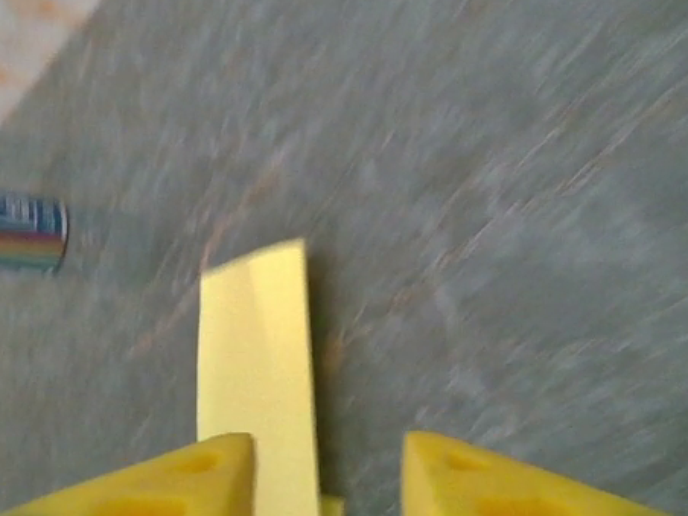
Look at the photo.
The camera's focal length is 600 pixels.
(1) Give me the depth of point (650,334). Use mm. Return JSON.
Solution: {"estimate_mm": 169}
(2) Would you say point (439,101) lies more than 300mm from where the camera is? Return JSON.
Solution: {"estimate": false}
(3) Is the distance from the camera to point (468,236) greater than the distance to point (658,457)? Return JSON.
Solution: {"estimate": true}
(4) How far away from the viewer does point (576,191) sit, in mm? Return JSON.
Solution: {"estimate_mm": 189}
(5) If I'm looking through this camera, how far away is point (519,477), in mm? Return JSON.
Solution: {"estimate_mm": 76}
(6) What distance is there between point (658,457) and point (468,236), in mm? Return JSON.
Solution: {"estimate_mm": 90}
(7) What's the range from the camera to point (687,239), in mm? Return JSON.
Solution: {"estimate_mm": 165}
